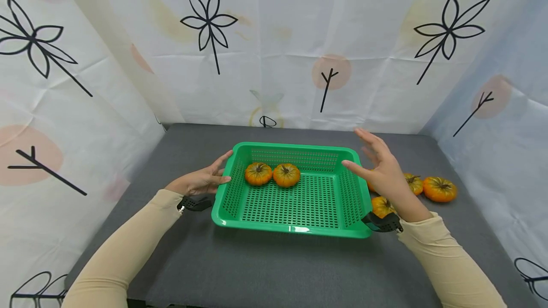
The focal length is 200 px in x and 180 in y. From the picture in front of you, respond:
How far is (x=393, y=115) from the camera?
0.68m

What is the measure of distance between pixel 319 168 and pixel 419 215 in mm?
319

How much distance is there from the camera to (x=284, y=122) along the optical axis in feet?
2.47

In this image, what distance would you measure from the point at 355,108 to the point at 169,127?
2.318ft

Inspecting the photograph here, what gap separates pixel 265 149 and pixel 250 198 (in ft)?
0.54

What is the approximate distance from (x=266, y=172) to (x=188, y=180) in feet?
0.70

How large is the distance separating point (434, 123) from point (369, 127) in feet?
0.83

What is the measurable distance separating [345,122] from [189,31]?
1.849 feet

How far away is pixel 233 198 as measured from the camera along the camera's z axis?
52.0 cm

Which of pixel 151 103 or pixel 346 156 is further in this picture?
pixel 151 103

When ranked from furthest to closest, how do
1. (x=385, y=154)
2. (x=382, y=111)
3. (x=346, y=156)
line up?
(x=382, y=111)
(x=346, y=156)
(x=385, y=154)

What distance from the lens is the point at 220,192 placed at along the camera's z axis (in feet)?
1.53

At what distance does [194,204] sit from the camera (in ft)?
1.40

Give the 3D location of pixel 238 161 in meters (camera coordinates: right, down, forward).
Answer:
(-0.103, 0.026, 0.565)

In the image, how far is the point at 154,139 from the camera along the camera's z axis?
0.74 metres

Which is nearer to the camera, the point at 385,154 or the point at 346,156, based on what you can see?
the point at 385,154

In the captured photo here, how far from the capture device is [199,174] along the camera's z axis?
46.1cm

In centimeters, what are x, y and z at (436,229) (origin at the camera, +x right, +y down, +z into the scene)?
(24.5, 12.9, 30.5)

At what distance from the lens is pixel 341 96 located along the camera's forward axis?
25.67 inches

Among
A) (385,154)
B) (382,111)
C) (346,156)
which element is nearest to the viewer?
(385,154)

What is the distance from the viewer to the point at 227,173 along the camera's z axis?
0.51 meters

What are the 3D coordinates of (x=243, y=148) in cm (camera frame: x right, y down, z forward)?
(-9.1, -1.6, 57.9)

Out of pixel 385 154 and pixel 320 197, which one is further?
pixel 320 197
